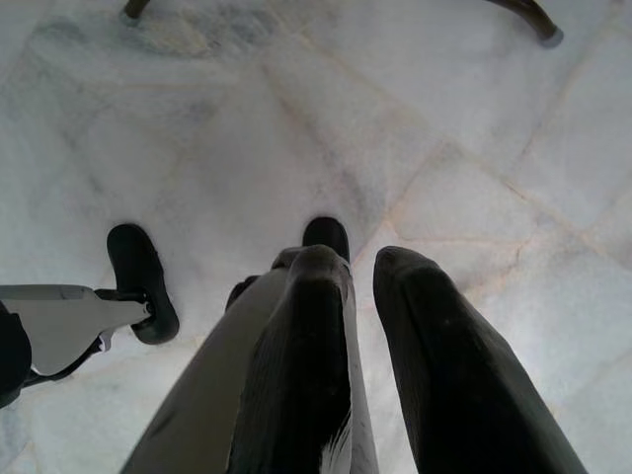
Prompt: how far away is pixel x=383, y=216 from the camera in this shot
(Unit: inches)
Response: 24.0 in

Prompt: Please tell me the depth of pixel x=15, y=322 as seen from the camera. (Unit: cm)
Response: 33.0 cm

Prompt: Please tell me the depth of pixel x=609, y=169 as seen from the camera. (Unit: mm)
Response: 587 mm

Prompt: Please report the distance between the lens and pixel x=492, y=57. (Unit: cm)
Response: 58.8 cm

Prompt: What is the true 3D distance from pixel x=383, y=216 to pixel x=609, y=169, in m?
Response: 0.341 m

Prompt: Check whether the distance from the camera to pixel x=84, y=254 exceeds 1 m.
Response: no

